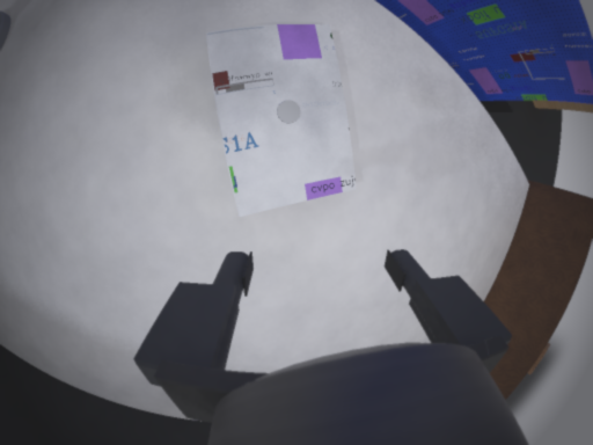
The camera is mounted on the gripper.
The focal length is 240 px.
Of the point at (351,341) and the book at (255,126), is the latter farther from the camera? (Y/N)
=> N.
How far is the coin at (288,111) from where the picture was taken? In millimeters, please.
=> 194 millimeters.
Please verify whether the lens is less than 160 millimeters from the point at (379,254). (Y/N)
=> N.
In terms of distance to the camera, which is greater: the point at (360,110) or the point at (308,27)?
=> The point at (360,110).
